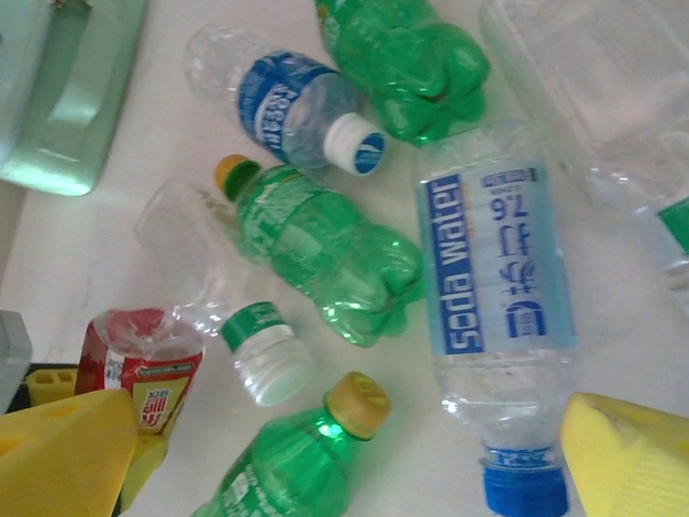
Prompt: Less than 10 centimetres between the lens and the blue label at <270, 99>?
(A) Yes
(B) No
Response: (B)

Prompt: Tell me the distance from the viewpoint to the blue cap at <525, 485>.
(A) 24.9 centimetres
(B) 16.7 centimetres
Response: (B)

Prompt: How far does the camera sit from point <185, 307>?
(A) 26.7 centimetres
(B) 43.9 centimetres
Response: (A)

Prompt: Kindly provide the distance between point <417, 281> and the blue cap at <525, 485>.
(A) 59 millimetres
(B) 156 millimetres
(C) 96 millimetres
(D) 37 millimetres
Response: (C)

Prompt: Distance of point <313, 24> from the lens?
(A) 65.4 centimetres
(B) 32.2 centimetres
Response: (B)

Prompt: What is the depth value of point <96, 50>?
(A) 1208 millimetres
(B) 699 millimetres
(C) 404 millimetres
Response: (C)

